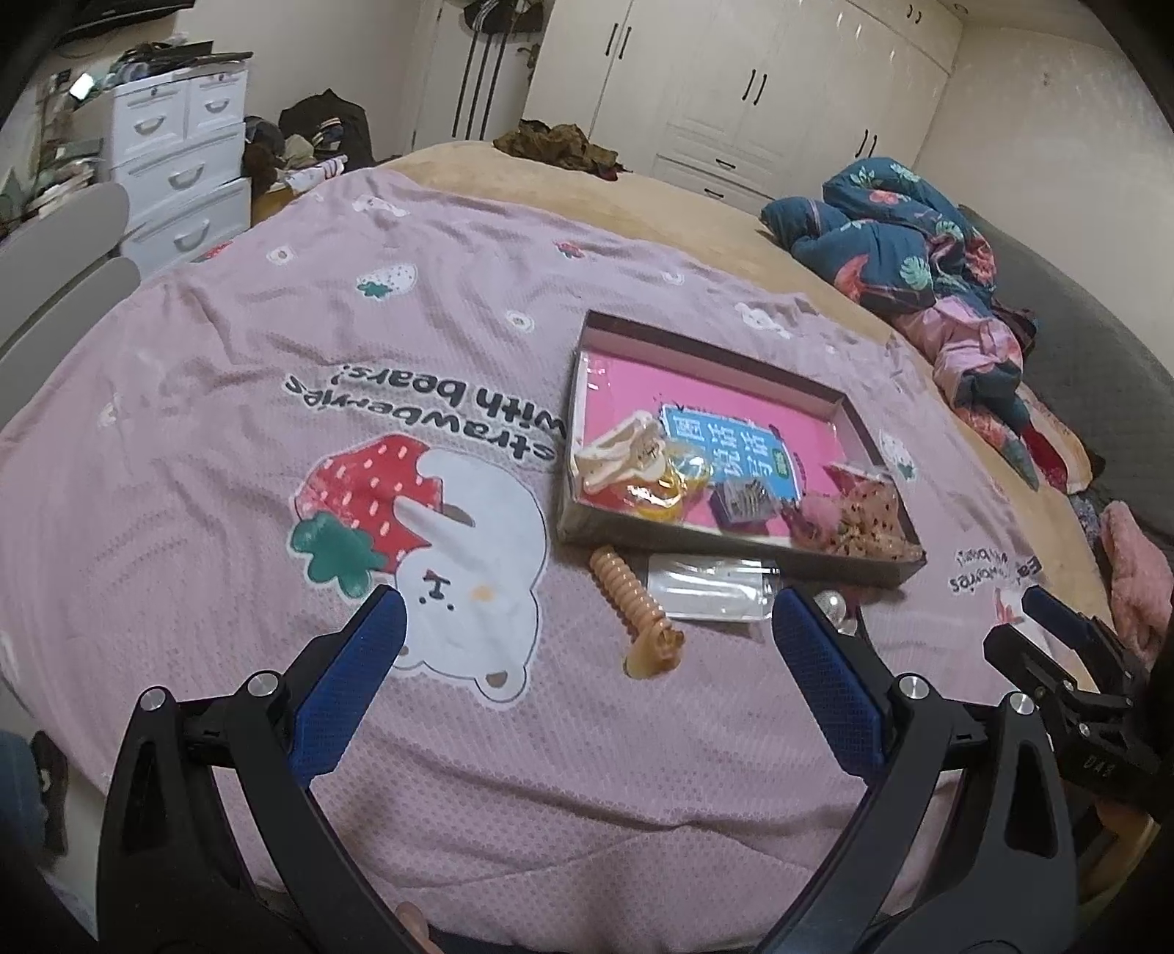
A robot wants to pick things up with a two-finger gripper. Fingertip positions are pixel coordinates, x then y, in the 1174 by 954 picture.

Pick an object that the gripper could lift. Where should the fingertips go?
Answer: [[722, 467], [779, 547]]

